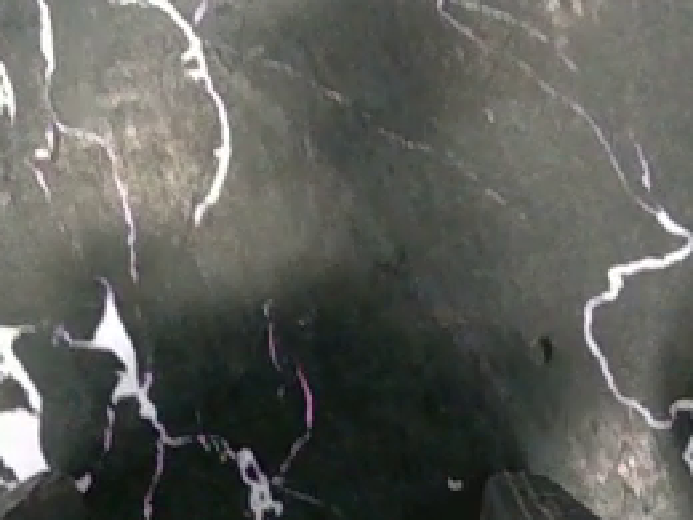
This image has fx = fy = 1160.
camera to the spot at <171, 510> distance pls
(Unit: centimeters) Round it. Around 15 centimeters.
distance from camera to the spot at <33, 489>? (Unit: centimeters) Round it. Around 14 centimeters.
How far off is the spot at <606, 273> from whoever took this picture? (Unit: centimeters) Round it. Around 15 centimeters.
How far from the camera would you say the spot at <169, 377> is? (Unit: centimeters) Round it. Around 15 centimeters.
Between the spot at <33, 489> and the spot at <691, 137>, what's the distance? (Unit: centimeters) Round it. Around 9 centimeters.
